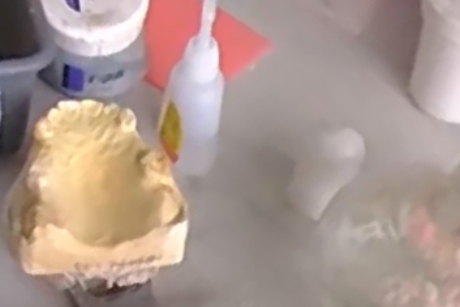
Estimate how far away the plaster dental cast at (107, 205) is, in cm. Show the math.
Endpoints: (86, 99), (86, 289)
True span ≈ 7.7 cm
Span in pixels = 289 − 99 = 190 px
Focal length ≈ 910 px
Distance = focal length × true span / span in pixels = 910 × 7.7 / 190 = 36.9 cm
